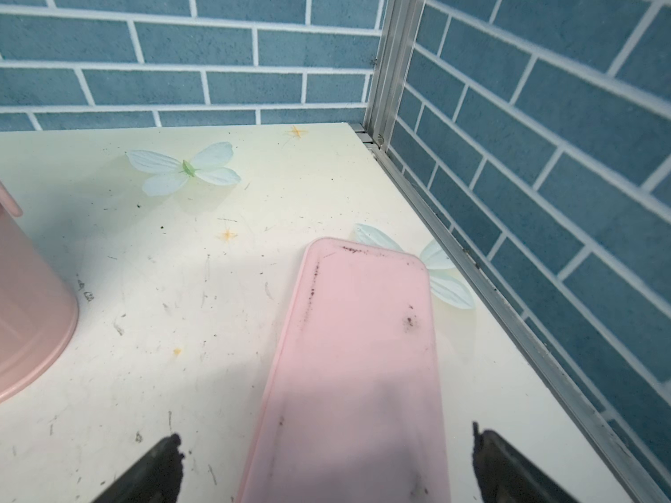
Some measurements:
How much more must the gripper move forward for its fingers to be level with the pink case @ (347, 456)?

2.3 centimeters more.

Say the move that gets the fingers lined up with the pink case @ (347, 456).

I'd say 1.1 centimeters to the right and 3.9 centimeters down.

